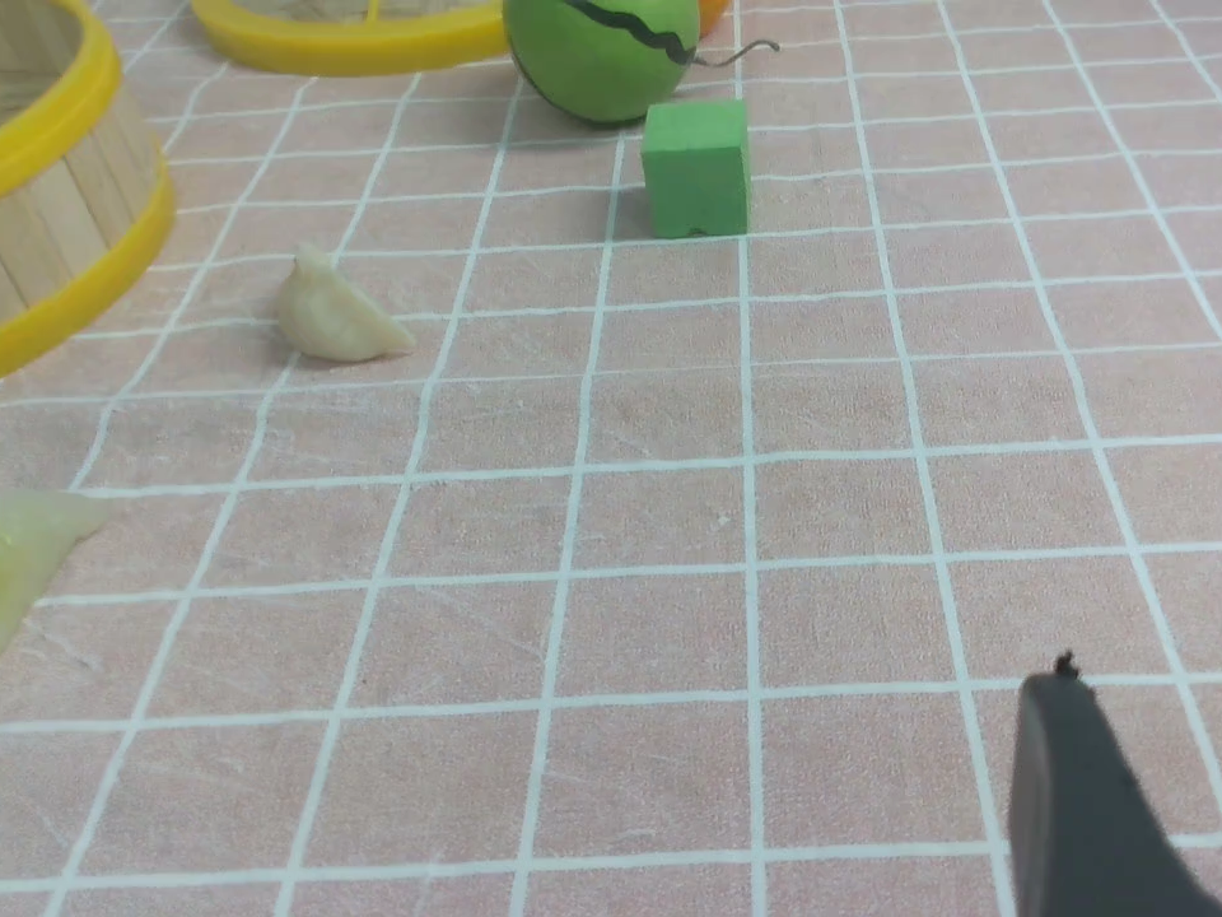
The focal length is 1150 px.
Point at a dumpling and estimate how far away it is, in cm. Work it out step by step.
Location: (341, 329)
Edge pixels: (304, 353), (362, 291)
Size in the image = √((362 - 304)² + (353 - 291)²) = 85 px
Actual size ≈ 2.8 cm
Depth = focal length · actual size / size in the image = 1150 · 2.8 / 85 = 37.9 cm
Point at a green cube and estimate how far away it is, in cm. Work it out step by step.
Location: (698, 167)
Edge pixels: (693, 102), (698, 235)
Size in the image = √((698 - 693)² + (235 - 102)²) = 133 px
Actual size ≈ 4.6 cm
Depth = focal length · actual size / size in the image = 1150 · 4.6 / 133 = 39.8 cm
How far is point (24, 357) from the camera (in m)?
0.381
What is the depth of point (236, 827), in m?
0.251
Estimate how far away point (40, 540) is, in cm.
31.4
